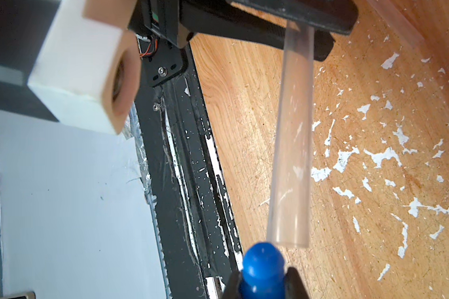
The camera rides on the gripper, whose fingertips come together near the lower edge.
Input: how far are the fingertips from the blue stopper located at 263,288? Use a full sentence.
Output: From the end effector fingertips to the blue stopper located at 263,288 it is 1.4 cm.
